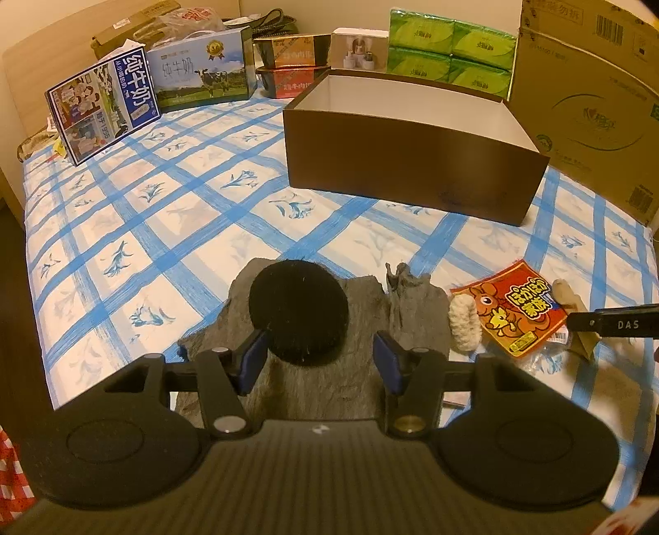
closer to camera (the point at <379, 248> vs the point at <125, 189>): the point at <379, 248>
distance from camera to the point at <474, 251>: 13.4in
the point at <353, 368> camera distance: 7.9in
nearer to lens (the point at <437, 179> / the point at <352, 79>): the point at <437, 179>
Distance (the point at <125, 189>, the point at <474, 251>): 22.1in
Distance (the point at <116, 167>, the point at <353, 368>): 24.4in
